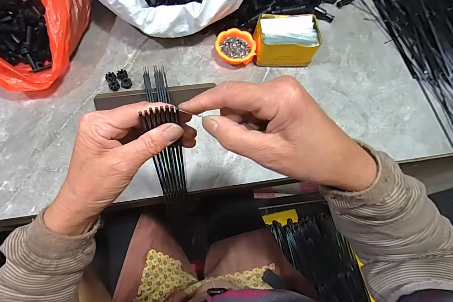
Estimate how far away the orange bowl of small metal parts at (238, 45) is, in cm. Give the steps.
Endpoints: (214, 47), (256, 47)
Actual span ≈ 8.1 cm
Span in the image = 256 - 214 = 42 px
Focal length ≈ 260 px
Depth = focal length × actual span / span in the image = 260 × 8.1 / 42 = 50.1 cm
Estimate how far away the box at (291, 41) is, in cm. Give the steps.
Endpoints: (253, 38), (321, 38)
Actual span ≈ 13.1 cm
Span in the image = 321 - 253 = 68 px
Depth = focal length × actual span / span in the image = 260 × 13.1 / 68 = 50.1 cm
